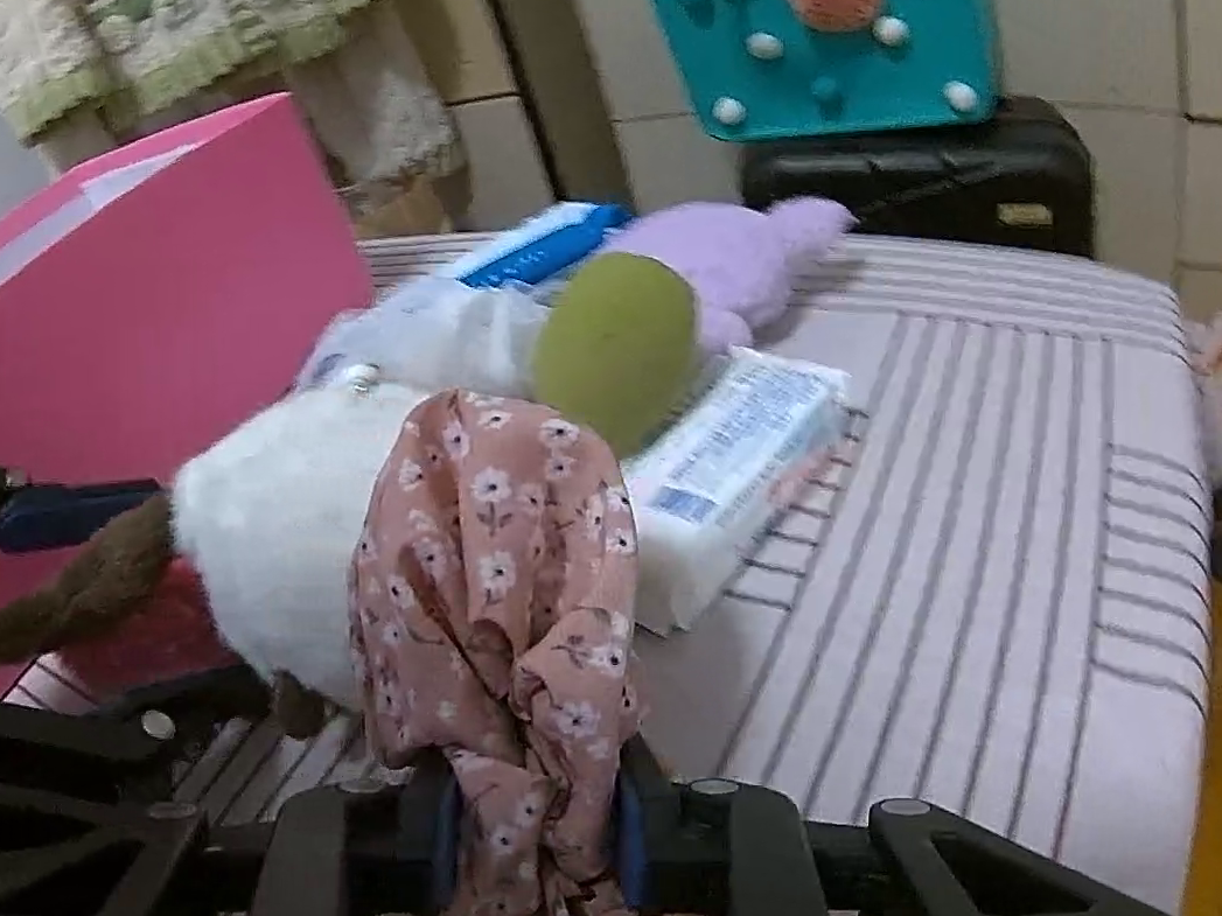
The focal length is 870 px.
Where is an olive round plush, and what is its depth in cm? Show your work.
Location: (625, 345)
Edges: (558, 302), (685, 391)
Apparent size = sqrt((685 - 558)^2 + (391 - 302)^2) = 155 px
Physical size ≈ 3.8 cm
Depth = focal length * physical size / apparent size = 870 * 3.8 / 155 = 21.3 cm
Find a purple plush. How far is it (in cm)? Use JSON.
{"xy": [735, 252], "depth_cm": 25.2}
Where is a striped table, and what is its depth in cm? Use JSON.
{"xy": [992, 497], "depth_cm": 19.5}
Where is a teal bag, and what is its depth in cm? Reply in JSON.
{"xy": [829, 30], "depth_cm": 60.8}
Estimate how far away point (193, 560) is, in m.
0.177
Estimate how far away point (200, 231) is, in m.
0.287
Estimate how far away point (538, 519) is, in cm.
13.2
